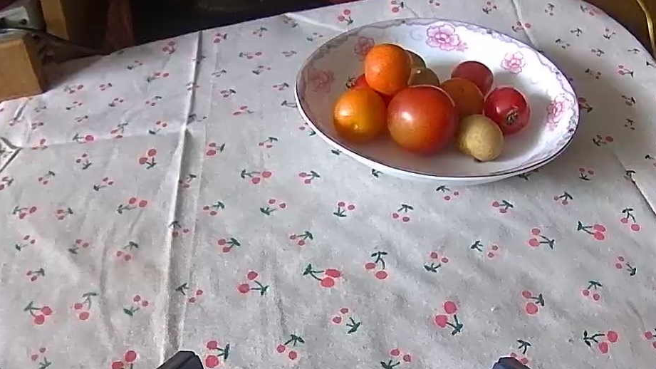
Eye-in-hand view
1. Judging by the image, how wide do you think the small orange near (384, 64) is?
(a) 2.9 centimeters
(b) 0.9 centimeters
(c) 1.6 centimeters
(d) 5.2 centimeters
a
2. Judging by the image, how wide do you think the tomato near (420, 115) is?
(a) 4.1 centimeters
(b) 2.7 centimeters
a
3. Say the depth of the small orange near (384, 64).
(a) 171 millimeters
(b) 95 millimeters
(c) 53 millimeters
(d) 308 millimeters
d
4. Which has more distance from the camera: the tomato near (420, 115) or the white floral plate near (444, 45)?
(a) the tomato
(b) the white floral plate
b
